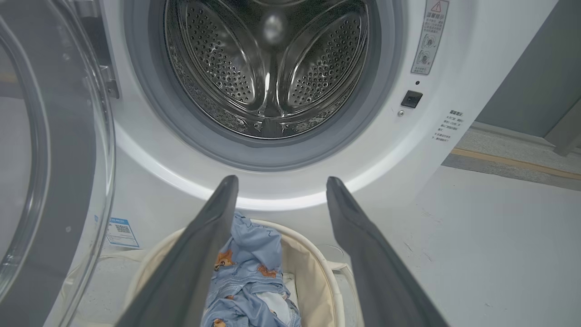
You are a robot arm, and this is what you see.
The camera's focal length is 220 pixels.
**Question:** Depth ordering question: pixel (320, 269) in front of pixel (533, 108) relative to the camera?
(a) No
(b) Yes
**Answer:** b

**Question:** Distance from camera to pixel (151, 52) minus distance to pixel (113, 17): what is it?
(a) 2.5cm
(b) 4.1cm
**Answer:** b

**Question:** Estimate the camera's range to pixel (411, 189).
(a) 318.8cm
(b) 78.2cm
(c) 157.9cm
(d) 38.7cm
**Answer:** d

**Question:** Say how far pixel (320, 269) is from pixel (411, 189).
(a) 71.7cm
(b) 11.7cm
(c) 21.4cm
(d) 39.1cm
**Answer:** c

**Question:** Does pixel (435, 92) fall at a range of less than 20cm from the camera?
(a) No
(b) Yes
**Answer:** a

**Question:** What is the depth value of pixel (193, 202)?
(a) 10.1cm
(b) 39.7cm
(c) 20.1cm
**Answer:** b

